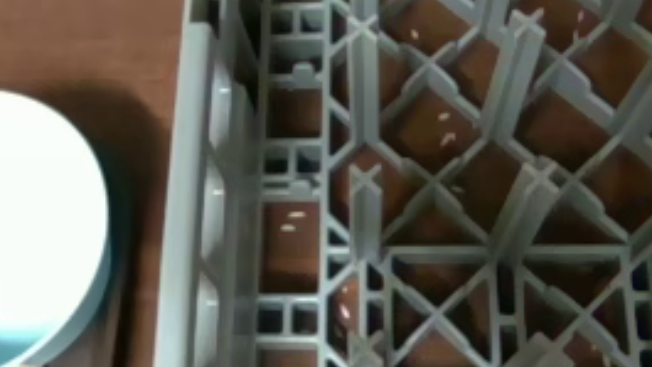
### Estimate the real-world distance between pixel x=195, y=102 and pixel x=156, y=131. Give it in meters.
About 0.113 m

### quick check: pixel x=478, y=40 or pixel x=195, y=102 closer to cam?
Pixel x=195, y=102

### Depth to pixel x=70, y=235, please. Give it in meters.
About 0.329 m

### How far is pixel x=6, y=168 from where the picture was taken in meters?
About 0.327 m

### From this vantage point, how far off is pixel x=436, y=161 in meters?
About 0.339 m

### If I'm looking through this camera, how far away is pixel x=436, y=72 in meters?
About 0.338 m

### What distance is pixel x=156, y=131 from the camera at in meters?
About 0.359 m

